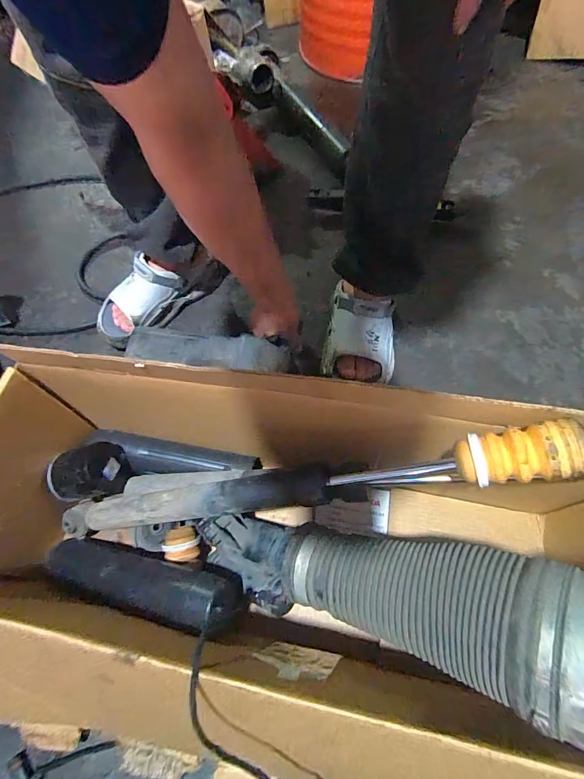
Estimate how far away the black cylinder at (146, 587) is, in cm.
47.3
